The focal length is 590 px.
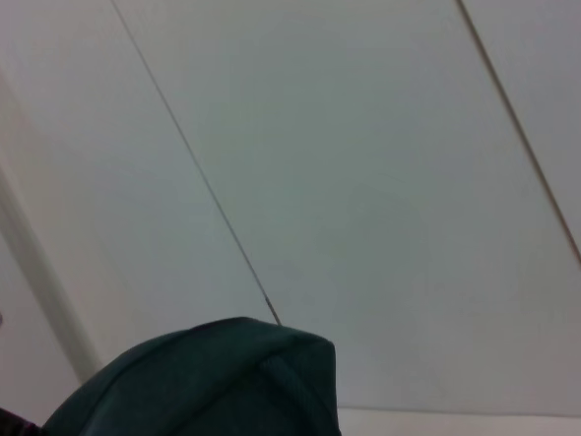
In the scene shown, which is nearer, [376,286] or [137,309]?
[376,286]

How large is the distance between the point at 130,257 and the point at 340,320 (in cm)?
42.7

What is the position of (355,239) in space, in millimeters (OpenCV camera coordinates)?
(60, 20, 558)

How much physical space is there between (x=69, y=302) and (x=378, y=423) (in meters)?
0.83

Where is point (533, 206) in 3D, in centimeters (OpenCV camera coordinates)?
(17.2, -0.8, 42.6)

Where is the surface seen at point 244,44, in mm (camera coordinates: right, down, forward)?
(-43, -162, 558)

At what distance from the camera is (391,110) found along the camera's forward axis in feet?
1.56

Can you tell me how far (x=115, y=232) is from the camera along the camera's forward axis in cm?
92.1

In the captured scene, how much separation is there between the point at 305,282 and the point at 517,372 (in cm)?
22.9

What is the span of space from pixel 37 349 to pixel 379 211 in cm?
105.8

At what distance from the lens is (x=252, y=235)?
0.67 metres

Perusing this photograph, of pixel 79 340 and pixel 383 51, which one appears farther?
pixel 79 340

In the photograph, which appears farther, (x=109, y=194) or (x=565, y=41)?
(x=109, y=194)

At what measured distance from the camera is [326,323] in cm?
63.7

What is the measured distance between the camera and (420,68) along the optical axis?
1.454 feet

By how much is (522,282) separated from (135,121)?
0.50 m

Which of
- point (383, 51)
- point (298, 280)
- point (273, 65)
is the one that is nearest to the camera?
point (383, 51)

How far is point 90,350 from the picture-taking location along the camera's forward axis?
4.110 feet

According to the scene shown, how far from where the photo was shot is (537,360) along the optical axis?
47.4cm

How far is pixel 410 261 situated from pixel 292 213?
0.14 meters

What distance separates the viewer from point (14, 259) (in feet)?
4.31

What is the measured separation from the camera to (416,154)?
0.47 m

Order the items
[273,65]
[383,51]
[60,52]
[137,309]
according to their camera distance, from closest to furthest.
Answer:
1. [383,51]
2. [273,65]
3. [60,52]
4. [137,309]
